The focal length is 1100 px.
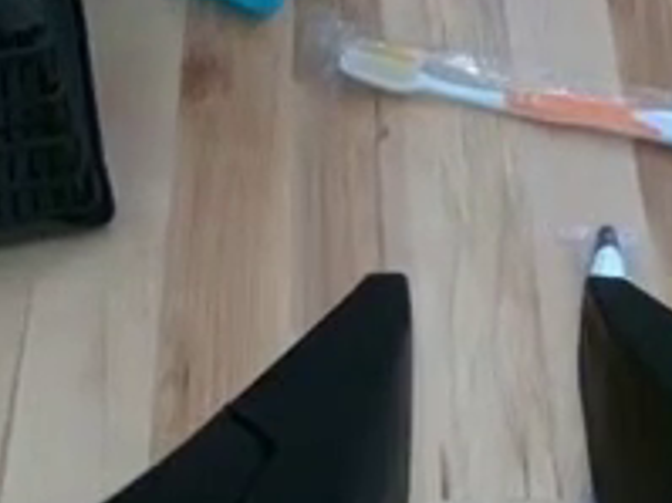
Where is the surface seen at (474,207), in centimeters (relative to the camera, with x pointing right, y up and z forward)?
(5.2, 1.7, 40.2)

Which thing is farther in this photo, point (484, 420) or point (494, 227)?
point (494, 227)

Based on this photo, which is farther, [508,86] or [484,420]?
[508,86]

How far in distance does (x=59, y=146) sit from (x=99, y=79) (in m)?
0.055

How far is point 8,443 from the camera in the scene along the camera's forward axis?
357 mm

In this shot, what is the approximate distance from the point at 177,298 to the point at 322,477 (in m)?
0.319

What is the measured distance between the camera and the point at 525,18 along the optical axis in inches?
17.50

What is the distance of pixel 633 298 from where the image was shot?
97 millimetres

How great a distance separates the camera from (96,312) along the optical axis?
378mm

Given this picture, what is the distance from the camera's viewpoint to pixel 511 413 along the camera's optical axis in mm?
367

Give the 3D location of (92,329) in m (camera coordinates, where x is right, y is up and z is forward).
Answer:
(-0.081, -0.025, 0.375)

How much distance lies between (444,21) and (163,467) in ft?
1.284

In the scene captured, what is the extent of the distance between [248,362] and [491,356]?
0.082 m

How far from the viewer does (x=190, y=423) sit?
0.362 metres

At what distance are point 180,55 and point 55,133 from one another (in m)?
0.068

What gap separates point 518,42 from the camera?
43.9 centimetres

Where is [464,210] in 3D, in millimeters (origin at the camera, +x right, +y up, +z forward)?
(48, 15, 402)

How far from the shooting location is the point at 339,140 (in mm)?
414

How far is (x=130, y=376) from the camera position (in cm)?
36.9
